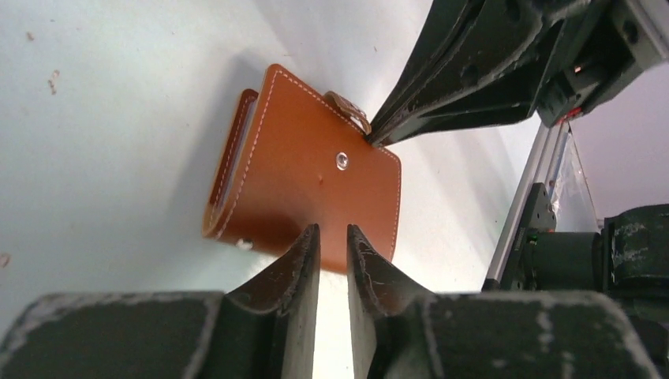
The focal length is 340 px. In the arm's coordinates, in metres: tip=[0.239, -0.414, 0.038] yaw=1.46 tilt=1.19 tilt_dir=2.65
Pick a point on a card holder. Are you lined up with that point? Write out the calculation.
Card holder: at (303, 175)
Spot straight below the gripper: (292, 233)
Gap right in the image ≈ -0.010 m, ignoring height (the point only appears right of the landing spot because of the viewpoint)
Gap up in the image ≈ 0.025 m
Image right, in the arm's axes = (cos(yaw), sin(yaw)) = (cos(1.46), sin(1.46)) = (0.111, 0.994)
Image up, in the arm's axes = (-sin(yaw), cos(yaw)) = (-0.994, 0.111)
Move = gap right * image right + gap up * image up = -0.010 * (0.111, 0.994) + 0.025 * (-0.994, 0.111) = (-0.026, -0.007) m
New position = tip + move = (0.239, -0.414) + (-0.026, -0.007) = (0.213, -0.421) m
Length of the move = sqrt((-0.026)^2 + (-0.007)^2) = 0.027 m
Lined up (within 0.02 m)? 0.027 >= 0.02, so no
